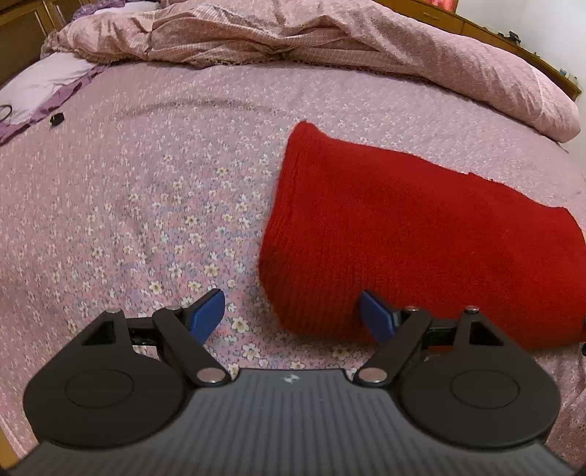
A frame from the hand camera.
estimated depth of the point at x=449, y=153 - 36.3 centimeters
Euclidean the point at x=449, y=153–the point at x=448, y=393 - 40.8 centimeters
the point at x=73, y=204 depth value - 22.1 centimeters
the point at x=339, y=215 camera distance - 17.9 centimeters
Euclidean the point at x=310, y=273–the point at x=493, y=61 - 82.3 centimeters
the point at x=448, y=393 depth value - 4.8 centimeters
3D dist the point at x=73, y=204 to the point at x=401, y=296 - 31.3 centimeters
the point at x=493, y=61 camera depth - 49.9 centimeters
